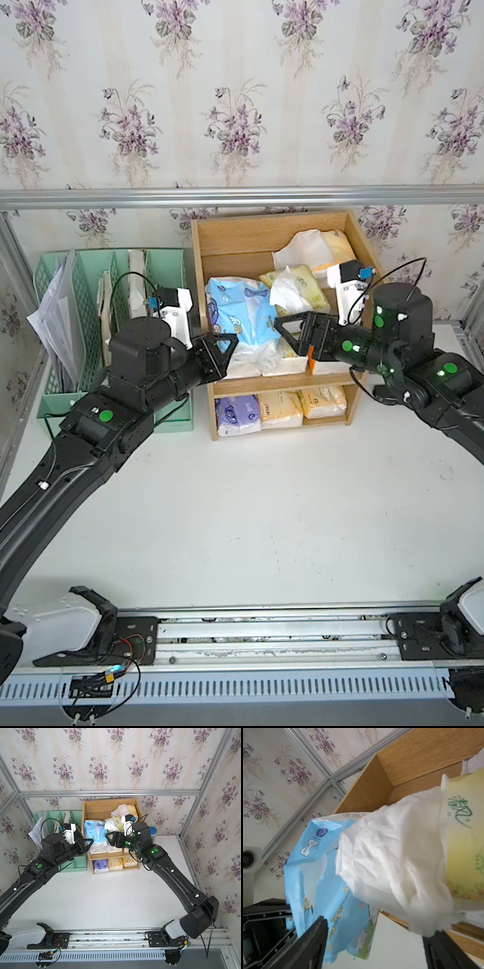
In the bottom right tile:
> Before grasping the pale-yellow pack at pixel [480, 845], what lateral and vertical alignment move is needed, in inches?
2.7 inches right; 2.0 inches up
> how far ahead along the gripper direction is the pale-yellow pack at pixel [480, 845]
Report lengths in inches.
0.6 inches
